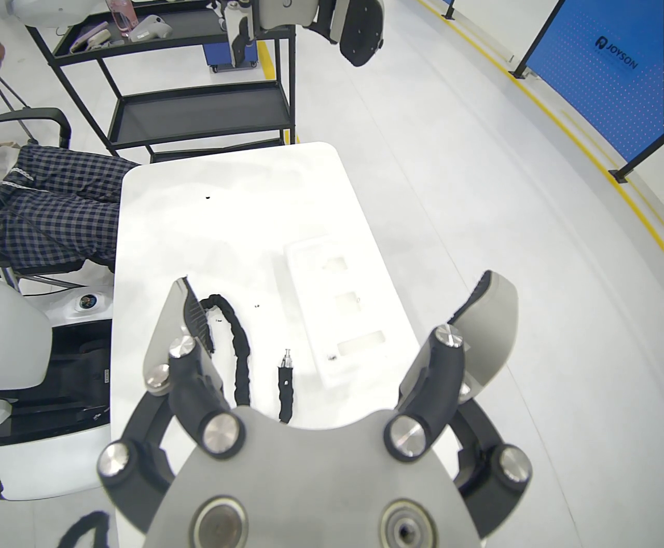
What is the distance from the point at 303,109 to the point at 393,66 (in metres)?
1.133

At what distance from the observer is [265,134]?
5.067 feet

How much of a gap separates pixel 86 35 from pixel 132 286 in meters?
0.898

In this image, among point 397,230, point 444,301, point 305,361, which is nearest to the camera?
point 305,361

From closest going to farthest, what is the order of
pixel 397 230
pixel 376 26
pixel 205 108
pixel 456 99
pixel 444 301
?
pixel 376 26 → pixel 205 108 → pixel 444 301 → pixel 397 230 → pixel 456 99

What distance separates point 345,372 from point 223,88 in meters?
1.327

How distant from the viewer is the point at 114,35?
72.3 cm

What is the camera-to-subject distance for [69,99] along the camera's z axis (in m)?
1.620

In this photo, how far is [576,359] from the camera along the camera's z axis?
3.762ft

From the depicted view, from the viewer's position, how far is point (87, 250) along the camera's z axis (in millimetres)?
664

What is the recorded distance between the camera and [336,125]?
177.2 centimetres

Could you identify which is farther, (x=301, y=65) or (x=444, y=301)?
(x=301, y=65)

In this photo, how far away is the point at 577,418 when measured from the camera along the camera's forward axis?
1.020 m

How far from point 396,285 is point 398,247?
0.232 m

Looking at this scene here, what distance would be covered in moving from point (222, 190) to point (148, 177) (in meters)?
0.205

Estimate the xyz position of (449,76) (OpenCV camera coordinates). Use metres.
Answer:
(1.202, -1.810, 2.242)

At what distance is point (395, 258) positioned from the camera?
52.69 inches

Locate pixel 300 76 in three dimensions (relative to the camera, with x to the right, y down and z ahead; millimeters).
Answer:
(-204, -1590, 2019)

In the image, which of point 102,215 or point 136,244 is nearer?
point 136,244

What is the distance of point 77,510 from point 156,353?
128.1 centimetres

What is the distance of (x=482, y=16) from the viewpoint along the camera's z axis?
2608 millimetres

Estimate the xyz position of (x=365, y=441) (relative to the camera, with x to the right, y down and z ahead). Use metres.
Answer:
(0.010, 0.042, 0.058)
